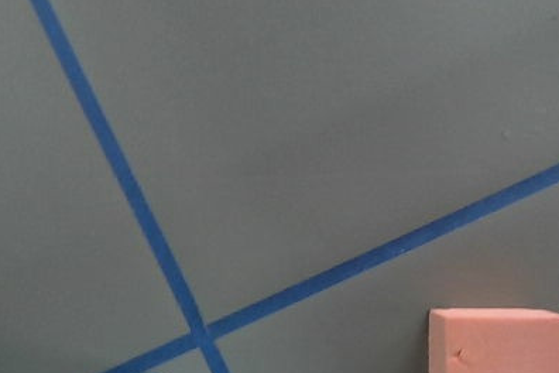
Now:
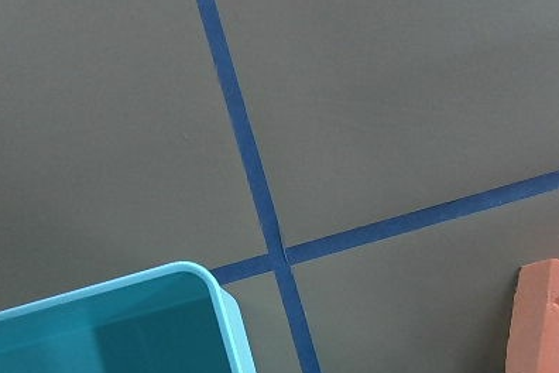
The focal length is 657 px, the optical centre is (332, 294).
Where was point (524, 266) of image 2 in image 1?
[432, 310]
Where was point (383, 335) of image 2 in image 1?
out of view
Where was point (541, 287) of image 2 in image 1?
[442, 340]
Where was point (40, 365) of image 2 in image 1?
out of view
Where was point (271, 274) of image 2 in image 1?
[197, 351]
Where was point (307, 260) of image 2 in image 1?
[228, 333]
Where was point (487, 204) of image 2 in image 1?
[390, 253]
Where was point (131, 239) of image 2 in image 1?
[60, 339]
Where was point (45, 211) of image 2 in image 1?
out of view
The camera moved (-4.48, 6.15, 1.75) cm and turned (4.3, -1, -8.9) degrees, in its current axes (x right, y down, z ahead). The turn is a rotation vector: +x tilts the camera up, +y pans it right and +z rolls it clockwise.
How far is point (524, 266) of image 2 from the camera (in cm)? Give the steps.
Match in image 1: (432, 310)
Lens distortion: small
Without the rotation = (432, 310) rotated by (-4.3, 1, 8.9) degrees = (437, 376)
Parallax in y = 376 − 266 = 110 px
Pixels from centre = 376 − 294 = 82 px
Depth = (focal length × move down − pixels from centre × move ahead) ÷ parallax = (657 × 6.15 − 82 × 1.75) ÷ 110 = (4040.55 − 143.5) ÷ 110 = 3897.05 ÷ 110 = 35.4 cm
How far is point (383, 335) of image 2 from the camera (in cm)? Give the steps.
Match in image 1: out of view, so can't triangulate
Estimated depth ≈ 36.5 cm
